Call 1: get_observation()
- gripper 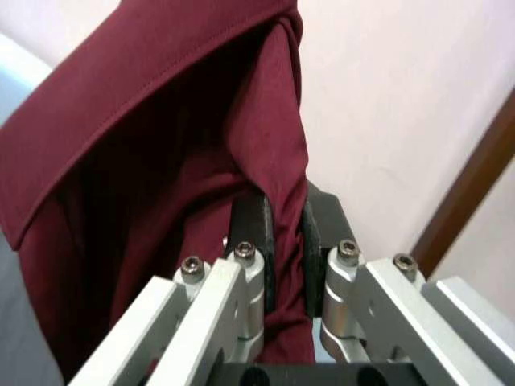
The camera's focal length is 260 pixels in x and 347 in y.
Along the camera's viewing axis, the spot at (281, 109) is 4.8 in out.
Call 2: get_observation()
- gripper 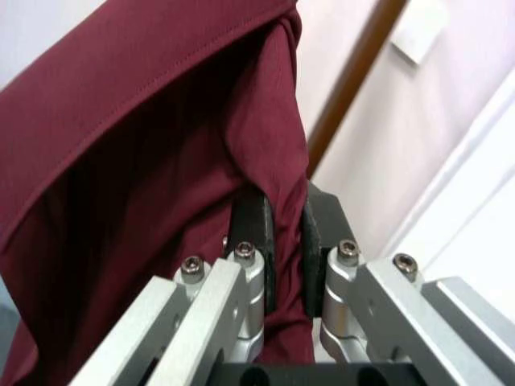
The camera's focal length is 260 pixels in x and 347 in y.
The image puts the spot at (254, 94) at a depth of 4.8 in.
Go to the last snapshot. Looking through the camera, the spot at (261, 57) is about 4.7 in away.
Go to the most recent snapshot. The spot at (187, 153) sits 5.7 in from the camera.
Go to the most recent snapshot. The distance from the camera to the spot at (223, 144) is 5.6 in.
